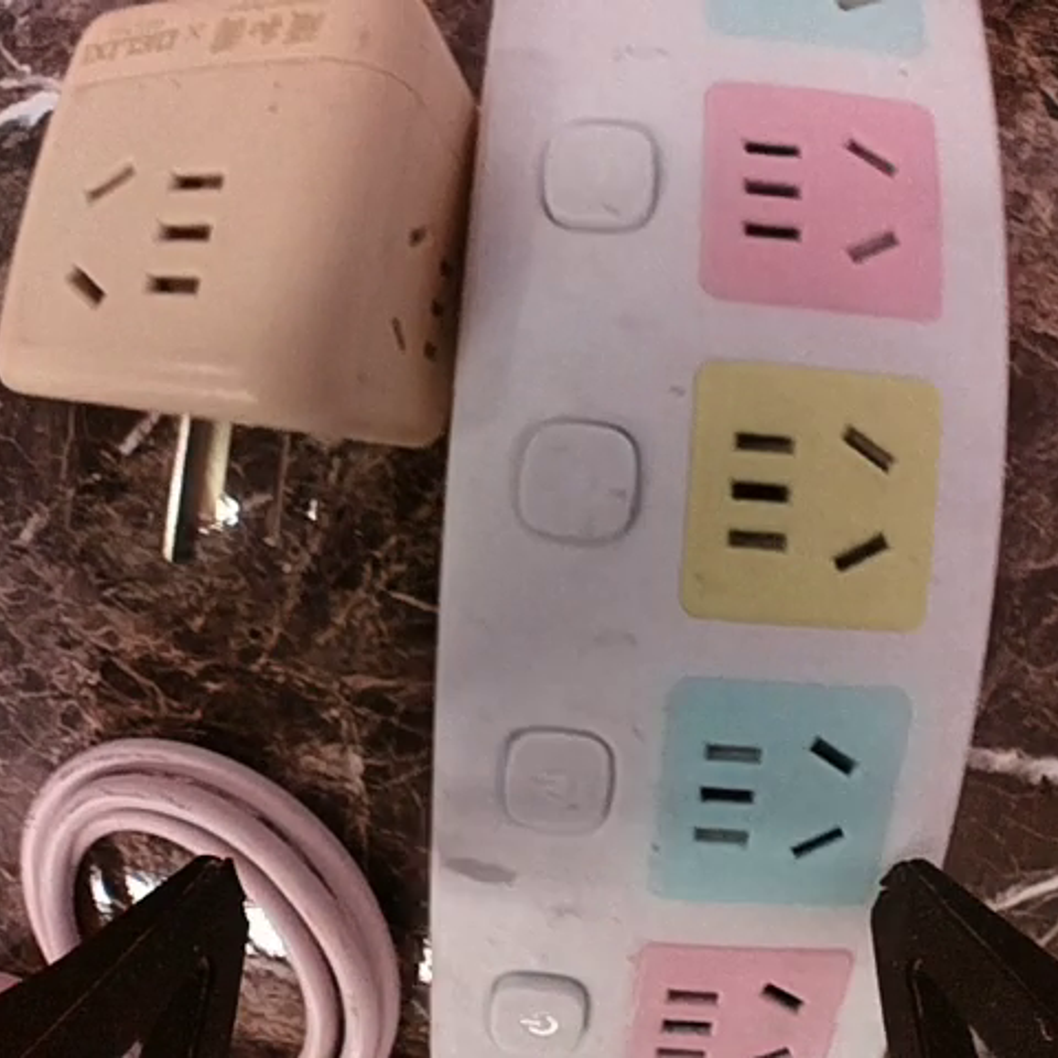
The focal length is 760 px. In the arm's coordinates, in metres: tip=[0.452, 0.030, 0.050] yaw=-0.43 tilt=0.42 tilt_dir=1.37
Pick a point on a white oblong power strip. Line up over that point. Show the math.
White oblong power strip: pixel (726, 450)
Where the gripper would land: (569, 888)
Offset right in the image ~ 0.020 m
Offset up in the image ~ 0.061 m
Image right, in the arm's axes = (cos(yaw), sin(yaw)) = (cos(-0.43), sin(-0.43)) = (0.909, -0.417)
Image up, in the arm's axes = (-sin(yaw), cos(yaw)) = (0.417, 0.909)
Move = offset right * image right + offset up * image up = 0.020 * (0.909, -0.417) + 0.061 * (0.417, 0.909) = (0.044, 0.047) m
New position = tip + move = (0.452, 0.030) + (0.044, 0.047) = (0.496, 0.077) m
Length of the move = sqrt(0.044**2 + 0.047**2) = 0.064 m
Lined up before the move (within 0.02 m)? 0.064 >= 0.02, so no
